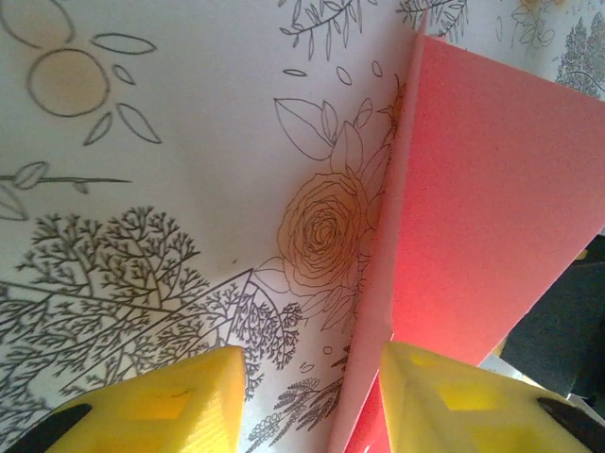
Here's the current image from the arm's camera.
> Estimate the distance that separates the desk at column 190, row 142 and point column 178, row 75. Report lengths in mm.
About 14 millimetres.
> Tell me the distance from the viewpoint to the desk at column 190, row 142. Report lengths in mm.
The depth is 82 millimetres.
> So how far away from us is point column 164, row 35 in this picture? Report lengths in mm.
73 millimetres.
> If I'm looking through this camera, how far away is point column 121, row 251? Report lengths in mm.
Roughly 78 millimetres.
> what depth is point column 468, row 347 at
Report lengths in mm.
Point column 468, row 347 sits about 134 millimetres away.
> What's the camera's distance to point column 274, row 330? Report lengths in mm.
Estimated at 114 millimetres.
